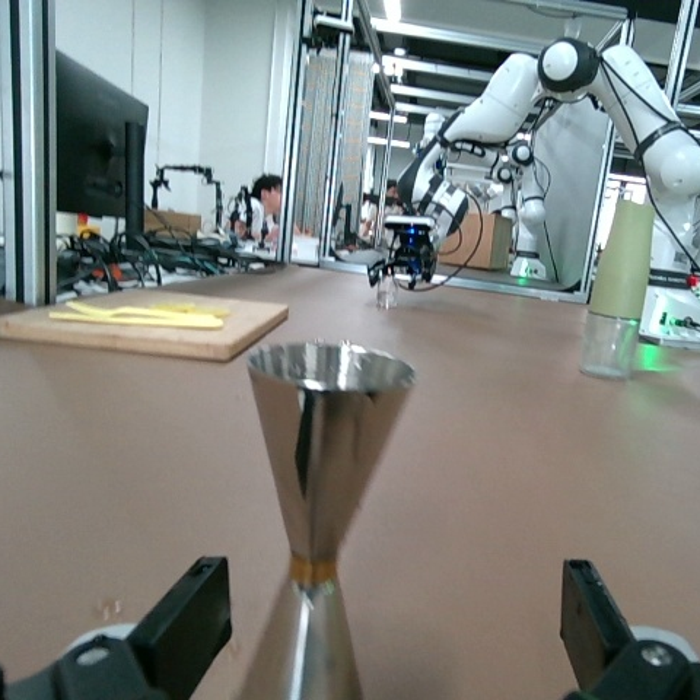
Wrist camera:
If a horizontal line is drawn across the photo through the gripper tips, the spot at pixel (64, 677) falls below it.
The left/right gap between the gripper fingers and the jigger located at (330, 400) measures 0.6 in left.
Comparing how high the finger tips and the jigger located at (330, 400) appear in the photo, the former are lower.
